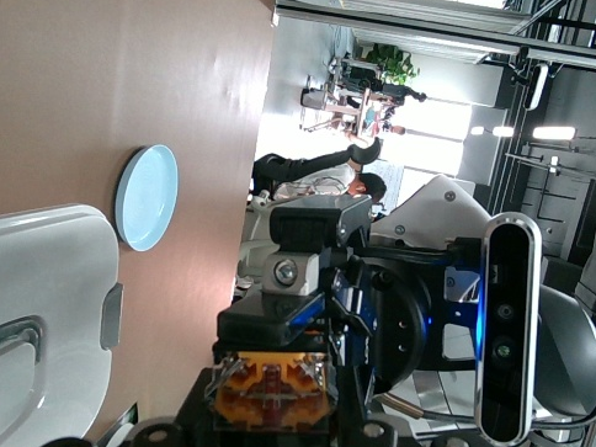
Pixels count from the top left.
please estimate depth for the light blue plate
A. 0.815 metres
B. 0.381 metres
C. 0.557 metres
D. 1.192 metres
A
